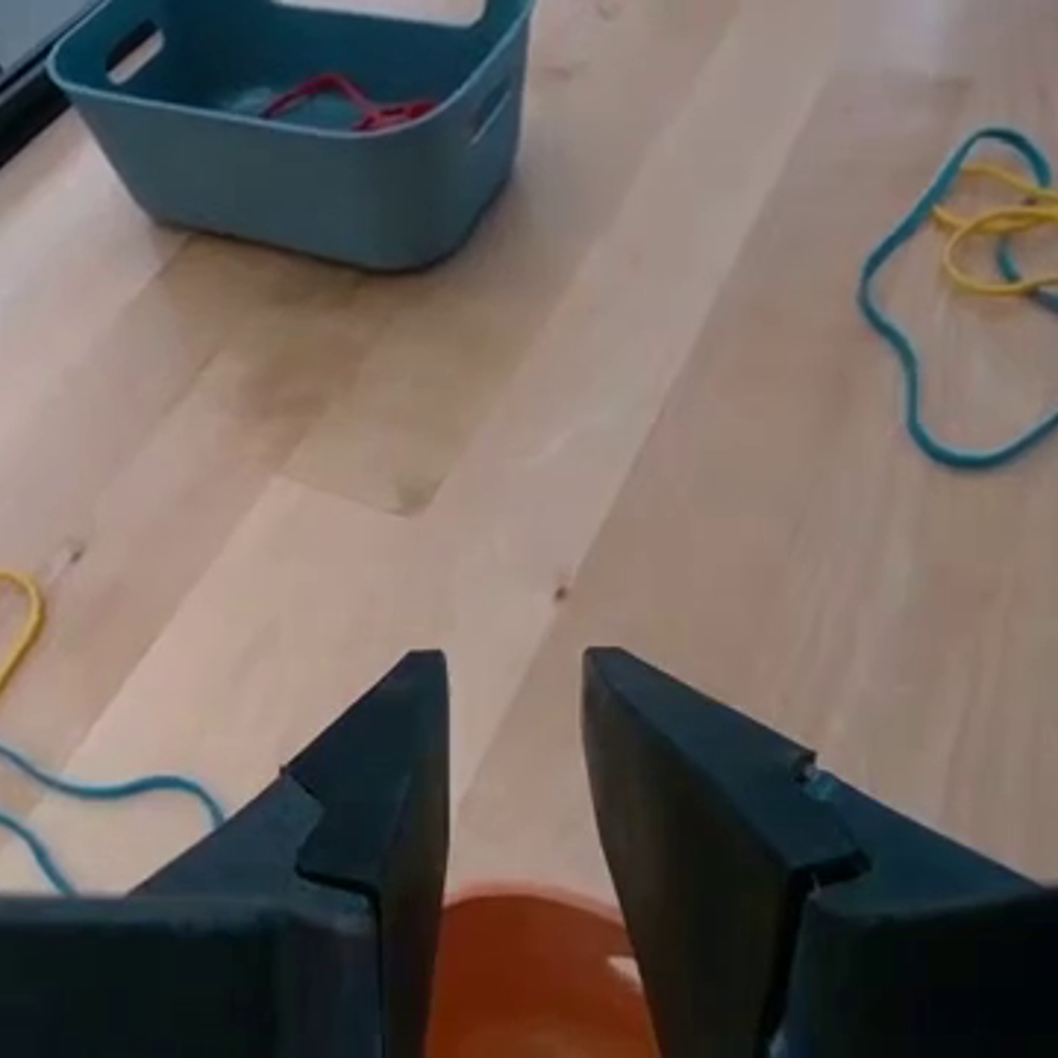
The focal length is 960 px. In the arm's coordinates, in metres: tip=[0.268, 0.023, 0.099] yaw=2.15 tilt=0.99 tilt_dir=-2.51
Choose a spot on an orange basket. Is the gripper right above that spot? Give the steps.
Orange basket: at (539, 985)
Where the gripper would land: (519, 947)
Error right in the picture ≈ 0.003 m
Error up in the picture ≈ -0.012 m
Picture right, in the arm's axes = (cos(yaw), sin(yaw)) = (cos(2.15), sin(2.15)) = (-0.547, 0.837)
Picture up, in the arm's axes = (-sin(yaw), cos(yaw)) = (-0.837, -0.547)
Move = error right · picture right + error up · picture up = 0.003 · (-0.547, 0.837) + (-0.012) · (-0.837, -0.547) = (0.008, 0.009) m
Goal = tip + move = (0.268, 0.023) + (0.008, 0.009) = (0.276, 0.032) m
Distance to move = √(0.008² + 0.009²) = 0.012 m
Lined up (within 0.02 m)? 0.012 < 0.02, so yes
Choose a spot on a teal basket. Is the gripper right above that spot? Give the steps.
Teal basket: at (171, 69)
Where the gripper would land: (519, 947)
Error right in the picture ≈ -0.113 m
Error up in the picture ≈ 0.317 m
Picture right, in the arm's axes = (cos(yaw), sin(yaw)) = (cos(2.15), sin(2.15)) = (-0.547, 0.837)
Picture up, in the arm's axes = (-sin(yaw), cos(yaw)) = (-0.837, -0.547)
Move = error right · picture right + error up · picture up = -0.113 · (-0.547, 0.837) + 0.317 · (-0.837, -0.547) = (-0.204, -0.268) m
Goal = tip + move = (0.268, 0.023) + (-0.204, -0.268) = (0.064, -0.245) m
Distance to move = √((-0.204)² + (-0.268)²) = 0.337 m
Lined up (within 0.02 m)? 0.337 ≥ 0.02, so no
